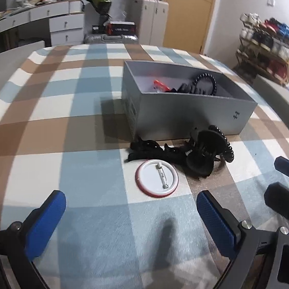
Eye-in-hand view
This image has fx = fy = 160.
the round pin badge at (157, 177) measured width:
1.7in
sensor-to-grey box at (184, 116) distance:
6.4in
